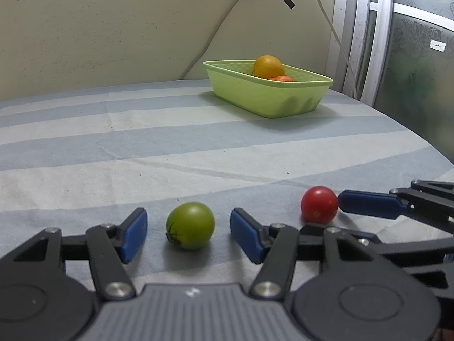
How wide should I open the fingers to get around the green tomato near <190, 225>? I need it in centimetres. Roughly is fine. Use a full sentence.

The estimated width of the green tomato near <190, 225> is 3 cm.

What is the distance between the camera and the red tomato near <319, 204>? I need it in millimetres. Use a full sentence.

The red tomato near <319, 204> appears at a camera distance of 158 mm.

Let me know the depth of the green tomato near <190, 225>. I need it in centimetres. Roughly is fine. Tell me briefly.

The green tomato near <190, 225> sits 14 cm from the camera.

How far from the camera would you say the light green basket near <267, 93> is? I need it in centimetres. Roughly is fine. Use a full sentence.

Seen from the camera, the light green basket near <267, 93> lies at a depth of 30 cm.

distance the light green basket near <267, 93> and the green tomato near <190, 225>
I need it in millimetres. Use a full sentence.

The estimated distance from the green tomato near <190, 225> to the light green basket near <267, 93> is 219 mm.

